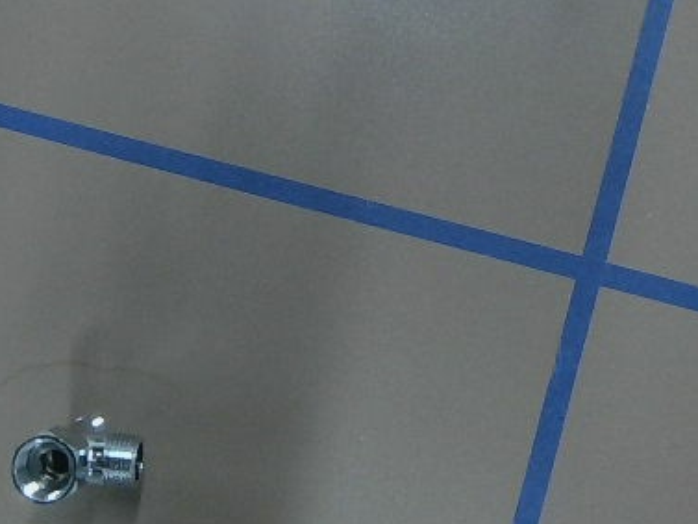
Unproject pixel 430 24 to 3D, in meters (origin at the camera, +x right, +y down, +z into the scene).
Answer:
(0.035, -0.101, 0.367)

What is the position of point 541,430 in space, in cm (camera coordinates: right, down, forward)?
(7.9, 7.0, 36.4)

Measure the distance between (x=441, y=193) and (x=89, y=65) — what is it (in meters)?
0.161

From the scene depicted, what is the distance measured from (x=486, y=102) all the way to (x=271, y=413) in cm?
16.0

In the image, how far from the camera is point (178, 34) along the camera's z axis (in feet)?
1.195

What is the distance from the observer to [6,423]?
0.358 m

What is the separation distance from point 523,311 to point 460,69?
0.347 ft

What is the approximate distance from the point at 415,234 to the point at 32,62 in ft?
0.597

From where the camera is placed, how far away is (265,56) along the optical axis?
1.197 feet

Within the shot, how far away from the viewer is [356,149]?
36.5 centimetres

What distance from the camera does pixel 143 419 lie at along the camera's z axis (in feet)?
1.180

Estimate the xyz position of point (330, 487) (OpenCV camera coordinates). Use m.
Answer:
(-0.008, 0.094, 0.361)

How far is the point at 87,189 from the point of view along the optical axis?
36.1cm

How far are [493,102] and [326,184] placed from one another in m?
0.079

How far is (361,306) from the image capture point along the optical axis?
0.363 meters

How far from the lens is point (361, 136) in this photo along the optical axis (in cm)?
36.5

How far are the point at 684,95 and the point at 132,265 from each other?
0.799 feet

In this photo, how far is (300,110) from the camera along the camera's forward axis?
0.365 meters
